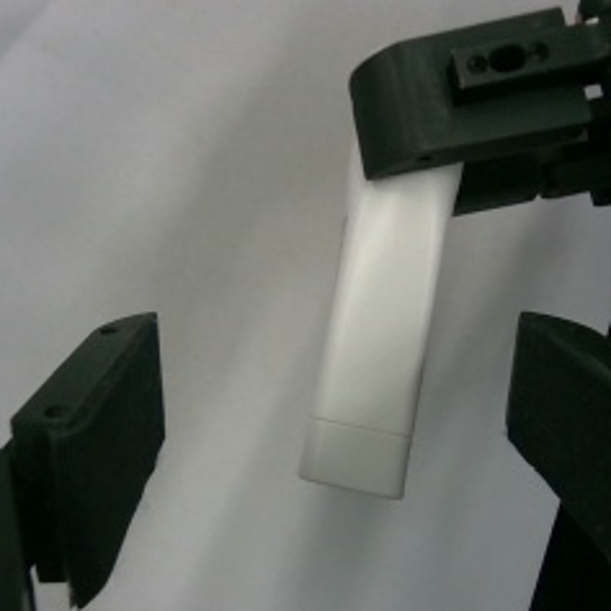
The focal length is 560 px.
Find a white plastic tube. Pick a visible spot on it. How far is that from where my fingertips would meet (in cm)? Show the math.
Where the fingertips would meet: pixel (338, 346), depth: about 11.4 cm
White plastic tube: pixel (403, 204), depth: about 10.8 cm
Ahead = object depth - fingertip depth = 10.8 - 11.4 = -0.6 cm
Right of the fingertips: about 1.2 cm
Down from the fingertips: about -2.8 cm
Straight-line distance = sqrt(ahead^2 + right^2 + down^2) = sqrt((-0.6)^2 + 1.2^2 + (-2.8)^2) = 3.1 cm
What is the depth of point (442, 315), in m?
0.22
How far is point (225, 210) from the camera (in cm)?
22.3
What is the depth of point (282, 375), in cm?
20.5
